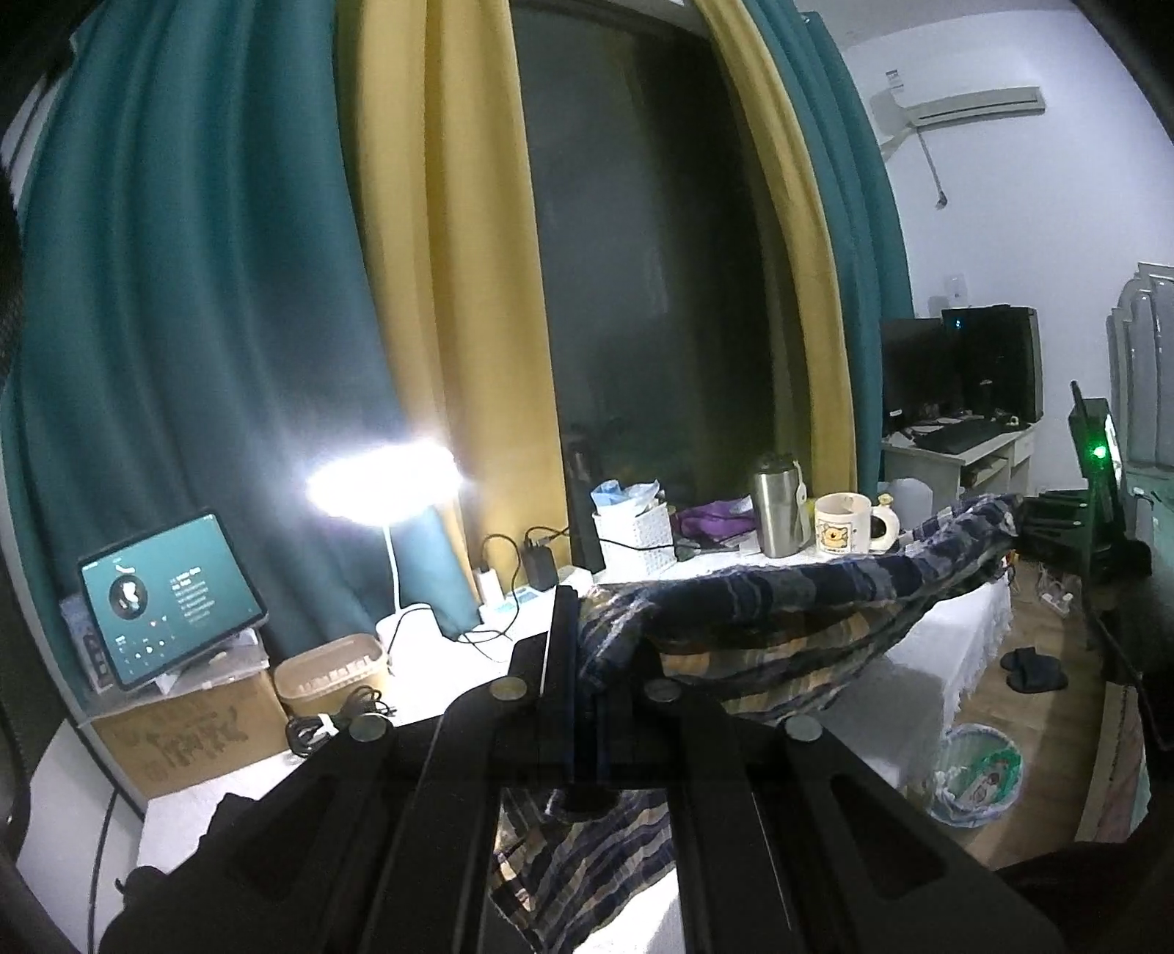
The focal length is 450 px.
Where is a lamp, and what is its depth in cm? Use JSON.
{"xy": [389, 485], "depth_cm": 45.4}
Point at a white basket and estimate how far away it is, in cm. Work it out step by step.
Position in the image: (650, 528)
Opposite edges: (601, 549), (672, 538)
Size in pixels = √((672 - 601)² + (549 - 538)²) = 72 px
Actual size ≈ 12.0 cm
Distance = focal length × actual size / size in pixels = 450 × 12.0 / 72 = 75.0 cm
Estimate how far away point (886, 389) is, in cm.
117.1
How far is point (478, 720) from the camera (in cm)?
6.9
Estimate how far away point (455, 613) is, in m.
0.651
